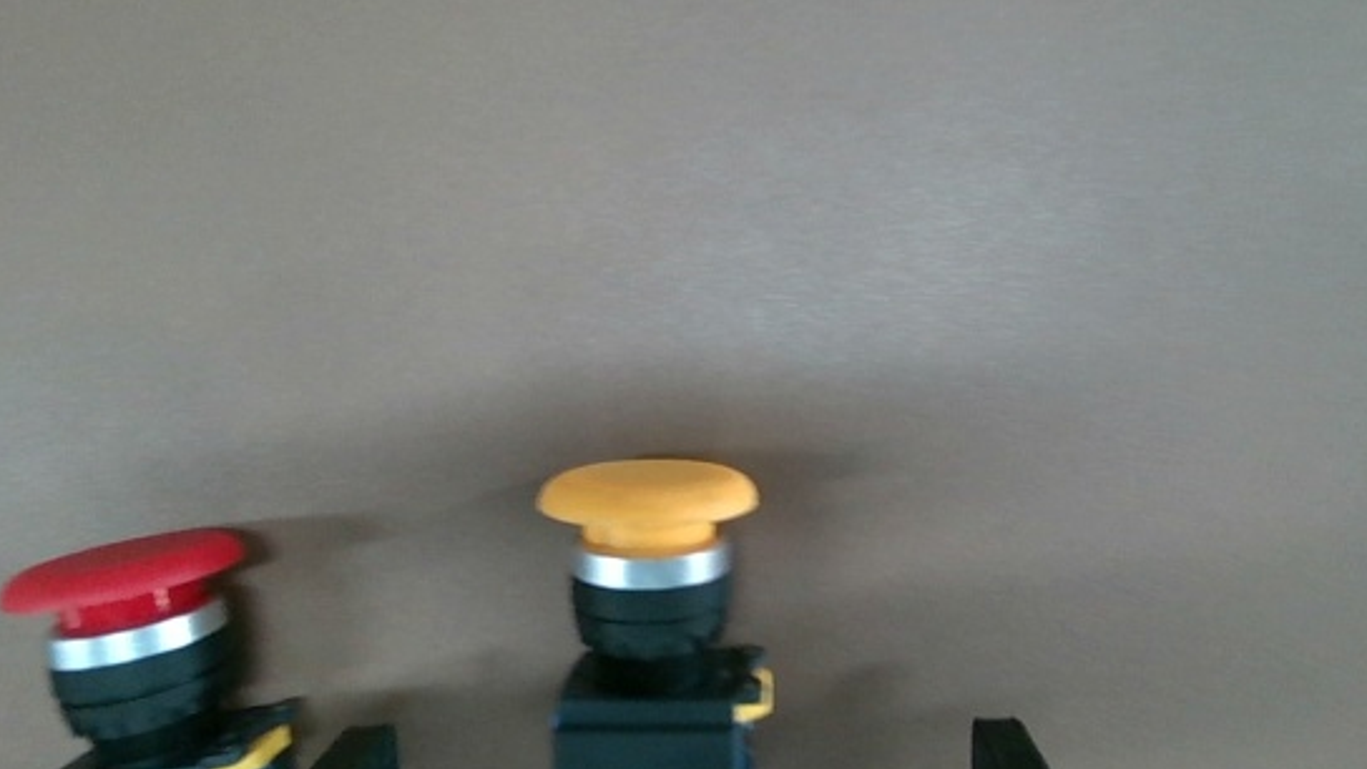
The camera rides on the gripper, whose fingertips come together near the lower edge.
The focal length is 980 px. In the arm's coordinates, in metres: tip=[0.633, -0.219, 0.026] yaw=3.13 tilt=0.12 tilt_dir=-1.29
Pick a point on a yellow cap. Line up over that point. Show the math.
Yellow cap: pixel (652, 506)
Spot straight below the gripper: (689, 720)
Gap right in the image ≈ -0.006 m
Gap up in the image ≈ 0.039 m
Image right, in the arm's axes = (cos(yaw), sin(yaw)) = (cos(3.13), sin(3.13)) = (-1.000, 0.012)
Image up, in the arm's axes = (-sin(yaw), cos(yaw)) = (-0.012, -1.000)
Move = gap right × image right + gap up × image up = -0.006 × (-1.000, 0.012) + 0.039 × (-0.012, -1.000) = (0.006, -0.039) m
New position = tip + move = (0.633, -0.219) + (0.006, -0.039) = (0.639, -0.258) m
Length of the move = √(0.006² + (-0.039)²) = 0.039 m
Lined up already (within 0.02 m)? 0.039 ≥ 0.02, so no
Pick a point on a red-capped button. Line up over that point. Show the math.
Red-capped button: pixel (126, 584)
Spot straight below the gripper: (689, 720)
Gap right in the image ≈ -0.100 m
Gap up in the image ≈ 0.026 m
Image right, in the arm's axes = (cos(yaw), sin(yaw)) = (cos(3.13), sin(3.13)) = (-1.000, 0.012)
Image up, in the arm's axes = (-sin(yaw), cos(yaw)) = (-0.012, -1.000)
Move = gap right × image right + gap up × image up = -0.100 × (-1.000, 0.012) + 0.026 × (-0.012, -1.000) = (0.100, -0.027) m
New position = tip + move = (0.633, -0.219) + (0.100, -0.027) = (0.733, -0.246) m
Length of the move = √(0.100² + (-0.027)²) = 0.104 m
Lined up already (within 0.02 m)? 0.104 ≥ 0.02, so no
